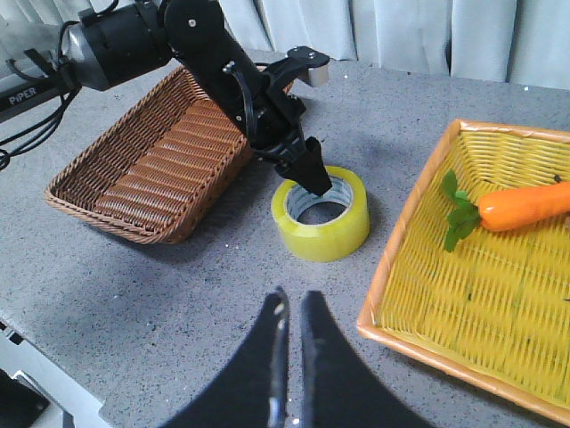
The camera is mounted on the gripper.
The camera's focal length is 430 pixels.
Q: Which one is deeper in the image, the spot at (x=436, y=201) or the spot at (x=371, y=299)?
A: Looks like the spot at (x=436, y=201).
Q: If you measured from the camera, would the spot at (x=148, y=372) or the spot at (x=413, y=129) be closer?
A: The spot at (x=148, y=372) is closer to the camera.
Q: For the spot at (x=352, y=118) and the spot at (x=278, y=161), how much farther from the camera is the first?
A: The spot at (x=352, y=118) sits 202 mm further back.
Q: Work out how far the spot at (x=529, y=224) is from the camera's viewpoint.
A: 455 mm, roughly.
